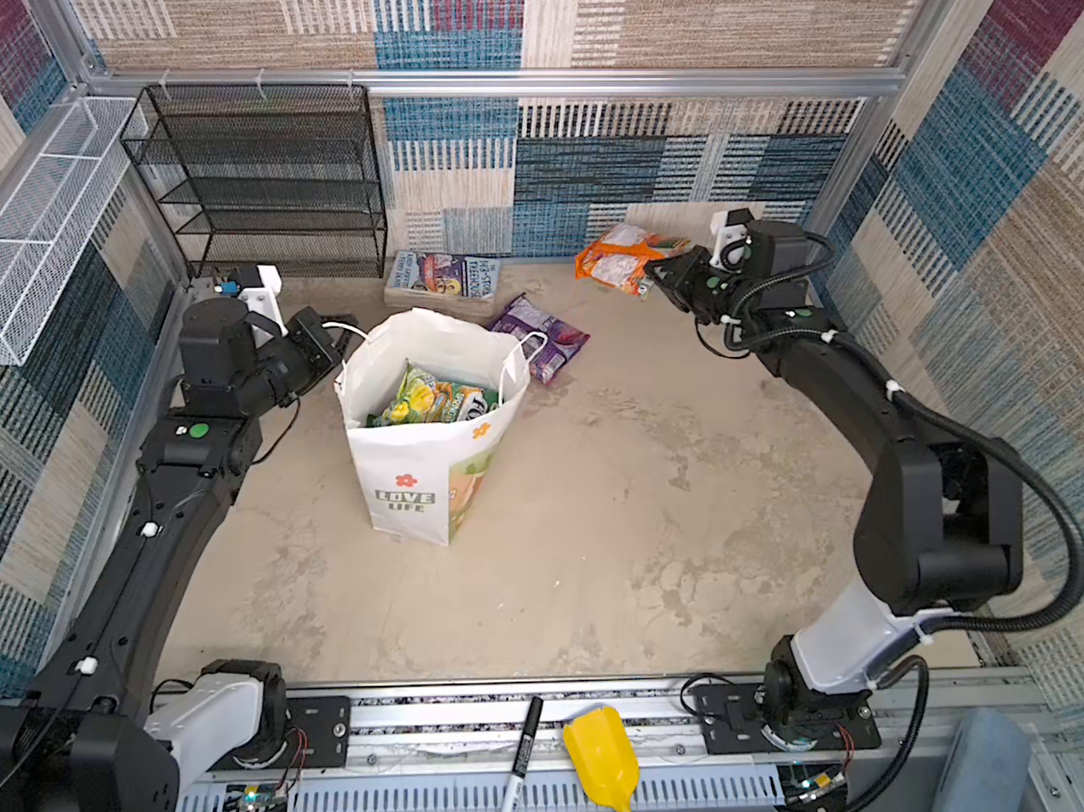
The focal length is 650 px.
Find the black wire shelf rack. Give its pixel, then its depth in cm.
(226, 156), 107.6 cm
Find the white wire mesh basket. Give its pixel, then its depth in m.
(65, 182), 0.861 m
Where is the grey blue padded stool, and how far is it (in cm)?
(988, 769), 69.5 cm
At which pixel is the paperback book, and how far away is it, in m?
(452, 275), 1.193 m
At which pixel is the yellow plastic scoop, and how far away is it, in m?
(602, 748), 0.733 m
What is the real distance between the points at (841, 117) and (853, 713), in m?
0.87
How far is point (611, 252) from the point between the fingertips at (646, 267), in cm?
7.5
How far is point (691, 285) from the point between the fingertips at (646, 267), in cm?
10.4
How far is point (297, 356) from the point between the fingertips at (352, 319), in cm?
11.4
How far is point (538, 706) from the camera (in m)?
0.76
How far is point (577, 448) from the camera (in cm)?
99.1
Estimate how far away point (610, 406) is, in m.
1.04
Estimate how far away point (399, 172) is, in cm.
113.2
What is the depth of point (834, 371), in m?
0.59
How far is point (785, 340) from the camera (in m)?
0.65
